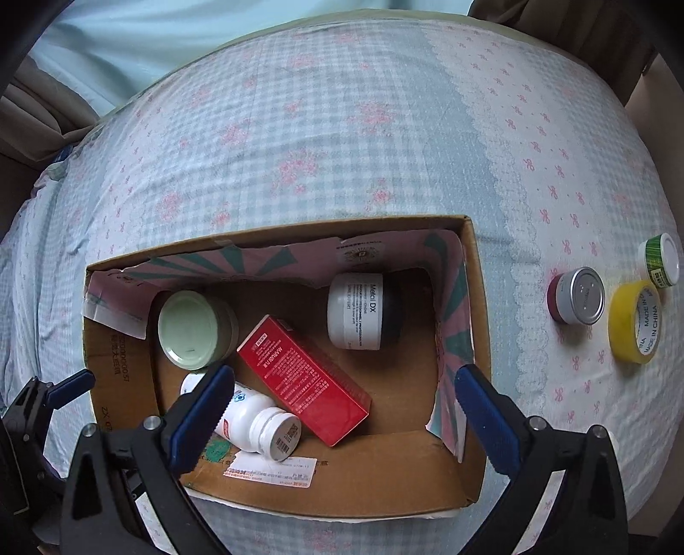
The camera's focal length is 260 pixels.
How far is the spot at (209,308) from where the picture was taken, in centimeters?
roughly 19 cm
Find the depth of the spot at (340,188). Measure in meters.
roughly 0.23 m
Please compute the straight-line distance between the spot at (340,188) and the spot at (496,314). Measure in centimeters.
roughly 18 cm
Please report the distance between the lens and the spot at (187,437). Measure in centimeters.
roughly 7 cm
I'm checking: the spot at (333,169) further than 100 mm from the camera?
yep
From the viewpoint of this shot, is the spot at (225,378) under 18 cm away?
yep
